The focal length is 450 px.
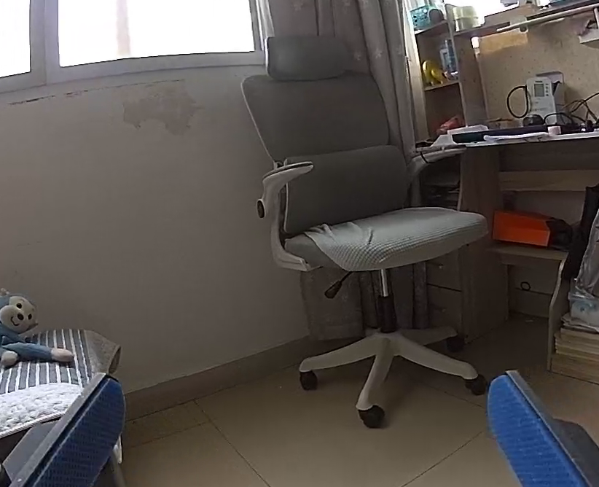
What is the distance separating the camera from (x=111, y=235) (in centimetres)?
124.0

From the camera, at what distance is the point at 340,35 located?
147.4 centimetres

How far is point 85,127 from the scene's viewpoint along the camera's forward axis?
1.177 m

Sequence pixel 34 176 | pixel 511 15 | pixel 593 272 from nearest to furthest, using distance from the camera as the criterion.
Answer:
pixel 593 272 → pixel 34 176 → pixel 511 15

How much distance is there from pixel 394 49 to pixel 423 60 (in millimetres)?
358

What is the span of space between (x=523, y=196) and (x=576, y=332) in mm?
585

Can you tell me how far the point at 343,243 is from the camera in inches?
40.79

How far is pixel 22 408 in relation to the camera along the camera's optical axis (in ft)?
1.979

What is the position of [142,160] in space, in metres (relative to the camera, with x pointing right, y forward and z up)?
(-0.468, 1.270, 0.247)

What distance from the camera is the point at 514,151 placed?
1.478 m

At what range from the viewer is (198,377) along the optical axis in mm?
1388

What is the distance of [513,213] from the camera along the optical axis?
56.49 inches

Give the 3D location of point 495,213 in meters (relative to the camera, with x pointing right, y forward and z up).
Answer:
(0.696, 1.499, 0.107)

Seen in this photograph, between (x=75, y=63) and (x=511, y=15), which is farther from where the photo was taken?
(x=511, y=15)

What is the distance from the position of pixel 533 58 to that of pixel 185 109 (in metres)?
1.232

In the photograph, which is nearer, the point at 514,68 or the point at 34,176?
the point at 34,176

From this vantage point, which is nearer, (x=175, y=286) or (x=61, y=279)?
(x=61, y=279)

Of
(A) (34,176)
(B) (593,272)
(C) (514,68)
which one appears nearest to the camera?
(B) (593,272)

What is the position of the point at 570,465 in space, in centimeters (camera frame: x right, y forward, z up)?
(5.2, 6.8, -4.3)

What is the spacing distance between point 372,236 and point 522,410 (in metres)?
0.944

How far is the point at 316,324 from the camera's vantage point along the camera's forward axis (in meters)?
1.521

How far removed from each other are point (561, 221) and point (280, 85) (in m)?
1.033

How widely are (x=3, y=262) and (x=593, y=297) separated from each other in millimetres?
1639
